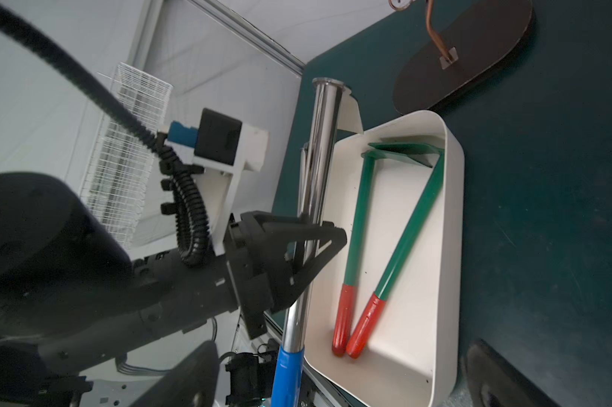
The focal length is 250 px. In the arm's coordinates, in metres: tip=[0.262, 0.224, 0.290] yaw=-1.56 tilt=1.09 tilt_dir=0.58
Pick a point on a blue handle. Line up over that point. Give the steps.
Blue handle: at (290, 361)
Going straight down, the gripper lands at: (523, 335)
Offset right in the image: about -0.148 m
Offset up in the image: about -0.022 m
Image right, in the arm's axes = (cos(yaw), sin(yaw)) = (cos(-1.56), sin(-1.56)) = (0.011, -1.000)
Image up, in the arm's axes = (-sin(yaw), cos(yaw)) = (1.000, 0.011)
Move = offset right * image right + offset up * image up = -0.148 * (0.011, -1.000) + (-0.022) * (1.000, 0.011) = (-0.024, 0.148) m
Goal = tip + move = (0.262, 0.224) + (-0.024, 0.148) = (0.238, 0.372) m
Distance to move = sqrt((-0.024)^2 + 0.148^2) = 0.150 m
Lined up to begin with (within 0.02 m)? 0.150 >= 0.02, so no
